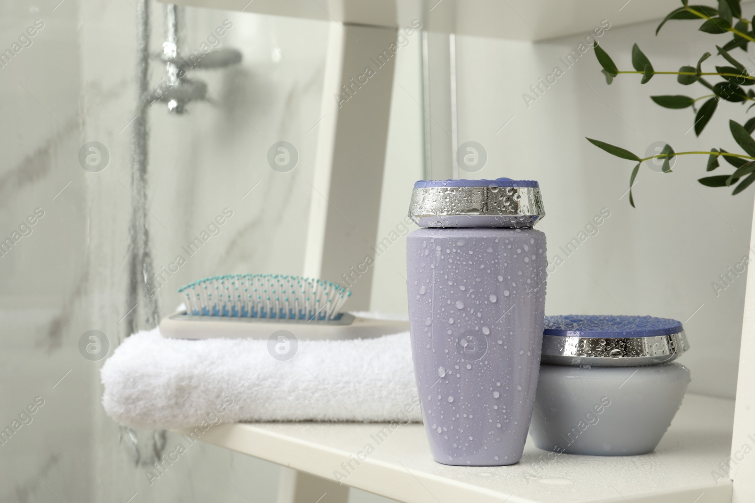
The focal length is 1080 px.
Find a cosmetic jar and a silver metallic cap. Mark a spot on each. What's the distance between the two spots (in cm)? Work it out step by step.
Cosmetic jar: pixel (476, 314), depth ≈ 63.0 cm
Silver metallic cap: pixel (612, 350), depth ≈ 66.3 cm
Gap in the image plane ≈ 9.0 cm
Depth gap = 66.3 − 63.0 = 3.3 cm
Total distance = √(gap in the image plane² + depth gap²) = √(9.0² + 3.3²) = 9.6 cm
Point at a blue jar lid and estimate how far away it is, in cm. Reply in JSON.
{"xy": [609, 326], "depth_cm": 69.8}
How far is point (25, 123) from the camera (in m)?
1.035
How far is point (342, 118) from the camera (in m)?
1.032
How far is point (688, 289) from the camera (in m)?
0.946
